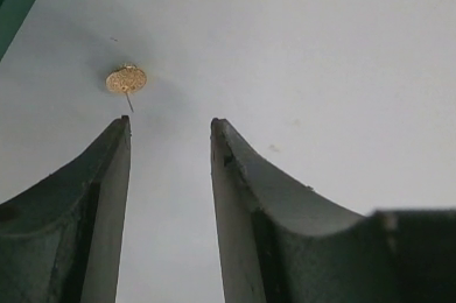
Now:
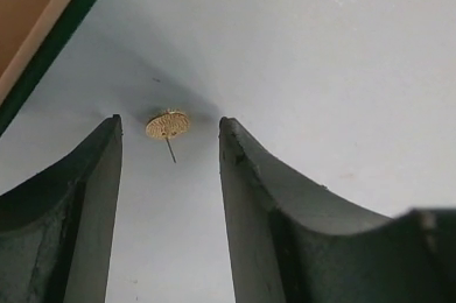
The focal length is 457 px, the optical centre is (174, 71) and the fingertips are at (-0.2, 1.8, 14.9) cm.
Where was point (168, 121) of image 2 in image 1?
[126, 76]
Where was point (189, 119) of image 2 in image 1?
[146, 74]
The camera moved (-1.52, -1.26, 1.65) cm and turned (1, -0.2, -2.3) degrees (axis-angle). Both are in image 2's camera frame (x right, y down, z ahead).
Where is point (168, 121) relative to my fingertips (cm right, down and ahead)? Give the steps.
Match in image 1: (126, 76)
Lens distortion: small
Without the rotation = (126, 76) rotated by (-1, 0.2, 2.3) degrees = (127, 82)
Shift in x = 127 − 168 = -41 px
Pixels from centre = 127 − 174 = -47 px
Depth = (focal length × move right − pixels from centre × move ahead) / shift = (457 × (-1.52) − (-47) × 1.65) / (-41) = (-694.64 − (-77.55)) / (-41) = -617.09 / (-41) = 15.1 cm
Right of the camera = (x − centre x) × depth / focal length = (168 − 174) × 15.1 / 457 = -0.2 cm
Down from the camera = (y − centre y) × depth / focal length = (121 − 71) × 15.1 / 457 = 1.7 cm
From the fingertips = (right, down, depth) − fingertips = (-0.2, 1.7, 15.1) − (-0.2, 1.8, 14.9) = (0.0, -0.1, 0.2) cm
Between the fingers? yes
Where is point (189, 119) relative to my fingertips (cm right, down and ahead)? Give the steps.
Match in image 1: (146, 74)
Lens distortion: small
Without the rotation = (146, 74) rotated by (-1, 0.2, 2.3) degrees = (147, 81)
Shift in x = 147 − 189 = -42 px
Pixels from centre = 147 − 174 = -27 px
Depth = (focal length × move right − pixels from centre × move ahead) / shift = (457 × (-1.52) − (-27) × 1.65) / (-42) = (-694.64 − (-44.55)) / (-42) = -650.09 / (-42) = 15.5 cm
Right of the camera = (x − centre x) × depth / focal length = (189 − 174) × 15.5 / 457 = 0.5 cm
Down from the camera = (y − centre y) × depth / focal length = (119 − 71) × 15.5 / 457 = 1.6 cm
From the fingertips = (right, down, depth) − fingertips = (0.5, 1.6, 15.5) − (-0.2, 1.8, 14.9) = (0.7, -0.2, 0.6) cm
Between the fingers? yes
